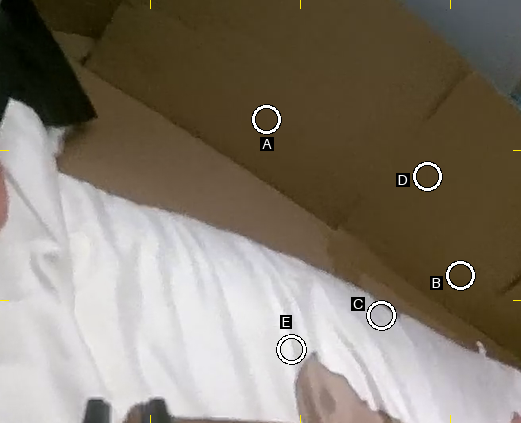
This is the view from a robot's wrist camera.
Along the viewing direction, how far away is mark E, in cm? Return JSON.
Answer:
{"estimate_cm": 40.4}
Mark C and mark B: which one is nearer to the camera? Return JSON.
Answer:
{"estimate": "mark C"}
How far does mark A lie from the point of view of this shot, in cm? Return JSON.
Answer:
{"estimate_cm": 56.0}
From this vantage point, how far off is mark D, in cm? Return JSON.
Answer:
{"estimate_cm": 57.2}
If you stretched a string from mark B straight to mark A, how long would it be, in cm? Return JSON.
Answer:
{"estimate_cm": 27.3}
